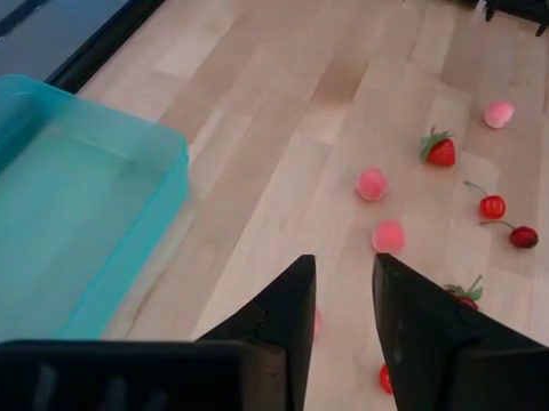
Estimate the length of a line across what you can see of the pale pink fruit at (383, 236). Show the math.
True size ≈ 3.0 cm
Edge pixels: (372, 236), (404, 236)
Size in pixels = 404 − 372 = 32 px
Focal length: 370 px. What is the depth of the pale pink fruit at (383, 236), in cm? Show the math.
Distance = focal length × true size / size in pixels = 370 × 3.0 / 32 = 34.7 cm
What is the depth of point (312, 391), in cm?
29.6
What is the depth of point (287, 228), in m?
0.361
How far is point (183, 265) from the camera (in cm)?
33.2
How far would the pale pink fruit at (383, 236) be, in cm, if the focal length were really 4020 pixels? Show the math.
Distance = focal length × true size / size in pixels = 4020 × 3.0 / 32 = 376.9 cm
